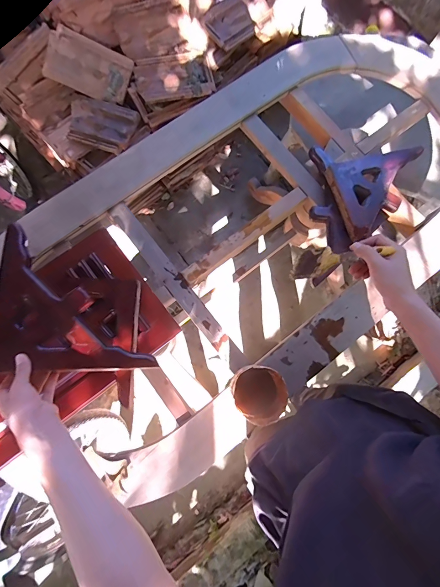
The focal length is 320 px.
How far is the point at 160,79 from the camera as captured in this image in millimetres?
1293

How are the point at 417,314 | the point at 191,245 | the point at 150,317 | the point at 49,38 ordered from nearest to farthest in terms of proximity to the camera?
the point at 417,314, the point at 150,317, the point at 49,38, the point at 191,245

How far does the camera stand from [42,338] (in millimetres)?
565

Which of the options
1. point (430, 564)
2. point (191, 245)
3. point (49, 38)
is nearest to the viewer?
point (430, 564)

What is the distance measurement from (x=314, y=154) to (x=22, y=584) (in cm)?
158.4

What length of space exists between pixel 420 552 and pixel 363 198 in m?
0.795

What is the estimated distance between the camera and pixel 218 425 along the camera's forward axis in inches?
58.48

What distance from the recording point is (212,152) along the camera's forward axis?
1.690 m

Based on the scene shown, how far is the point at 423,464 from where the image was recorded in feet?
1.048

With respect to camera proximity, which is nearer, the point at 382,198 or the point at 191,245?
the point at 382,198

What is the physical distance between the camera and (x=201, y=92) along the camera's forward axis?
1322 mm

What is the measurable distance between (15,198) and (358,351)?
172.0 centimetres

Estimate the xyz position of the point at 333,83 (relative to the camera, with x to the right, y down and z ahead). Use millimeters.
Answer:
(456, -843, 1267)

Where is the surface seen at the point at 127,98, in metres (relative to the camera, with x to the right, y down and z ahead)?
(-0.390, -0.822, 1.328)

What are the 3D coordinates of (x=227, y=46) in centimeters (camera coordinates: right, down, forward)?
(3.3, -107.7, 137.6)

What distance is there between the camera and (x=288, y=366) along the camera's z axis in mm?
785

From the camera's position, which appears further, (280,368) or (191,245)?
(191,245)

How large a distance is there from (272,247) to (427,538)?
1.495 m

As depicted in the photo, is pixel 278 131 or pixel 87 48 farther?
pixel 278 131

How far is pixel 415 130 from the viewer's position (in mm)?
1128

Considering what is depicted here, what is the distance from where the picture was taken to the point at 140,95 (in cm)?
130.3

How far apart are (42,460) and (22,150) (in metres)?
1.814

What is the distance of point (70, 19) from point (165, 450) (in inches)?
61.47
